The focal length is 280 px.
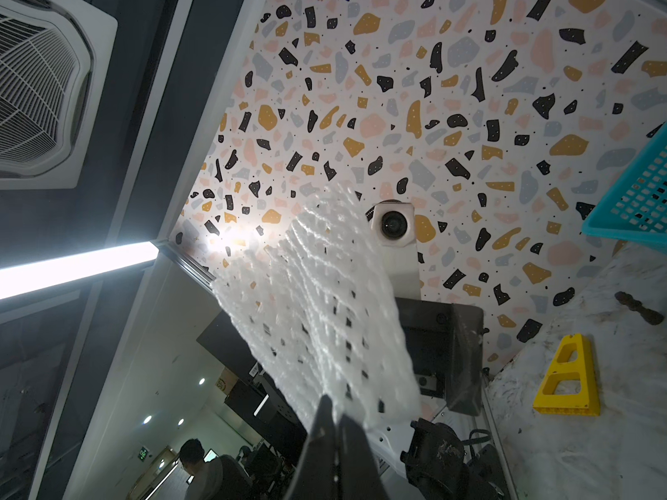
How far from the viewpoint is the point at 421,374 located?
8.43 inches

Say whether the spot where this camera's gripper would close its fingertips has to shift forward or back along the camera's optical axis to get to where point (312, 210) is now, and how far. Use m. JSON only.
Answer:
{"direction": "forward", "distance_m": 0.028}

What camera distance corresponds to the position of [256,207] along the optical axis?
81.5 cm

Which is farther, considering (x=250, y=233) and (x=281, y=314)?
(x=250, y=233)

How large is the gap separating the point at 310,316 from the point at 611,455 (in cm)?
44.6

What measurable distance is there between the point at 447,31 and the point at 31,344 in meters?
3.447

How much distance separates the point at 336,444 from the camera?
2.81 inches

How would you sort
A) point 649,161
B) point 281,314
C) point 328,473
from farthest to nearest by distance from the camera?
point 649,161
point 281,314
point 328,473

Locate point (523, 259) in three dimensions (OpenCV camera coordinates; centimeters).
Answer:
(42.5, 1.9, 62.0)

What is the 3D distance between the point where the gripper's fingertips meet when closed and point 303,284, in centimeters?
4.4

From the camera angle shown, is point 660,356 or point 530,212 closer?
point 660,356

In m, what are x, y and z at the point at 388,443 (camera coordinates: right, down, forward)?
(0.083, 0.273, 0.423)

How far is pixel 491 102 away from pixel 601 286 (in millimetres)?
393

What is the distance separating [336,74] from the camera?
686mm

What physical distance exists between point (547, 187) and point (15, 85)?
6.685 feet

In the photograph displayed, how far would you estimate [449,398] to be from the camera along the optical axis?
0.203m

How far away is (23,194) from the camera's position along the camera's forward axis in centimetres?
159.4

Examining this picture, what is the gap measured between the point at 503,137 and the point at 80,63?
6.304 ft

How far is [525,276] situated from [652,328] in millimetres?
258

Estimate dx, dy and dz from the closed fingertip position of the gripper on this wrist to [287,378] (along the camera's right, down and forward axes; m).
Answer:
(-0.019, -0.005, 0.011)

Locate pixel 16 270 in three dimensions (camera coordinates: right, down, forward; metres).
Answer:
(-0.615, 0.037, 0.550)

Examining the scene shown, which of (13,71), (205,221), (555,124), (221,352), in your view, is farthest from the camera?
(13,71)

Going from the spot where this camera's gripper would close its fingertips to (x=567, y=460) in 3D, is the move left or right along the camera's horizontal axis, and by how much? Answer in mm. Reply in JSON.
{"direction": "right", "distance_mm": 306}

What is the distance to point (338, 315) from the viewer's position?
0.340ft

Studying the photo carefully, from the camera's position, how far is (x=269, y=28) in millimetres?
719

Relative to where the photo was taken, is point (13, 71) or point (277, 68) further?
point (13, 71)

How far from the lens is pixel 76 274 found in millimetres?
628
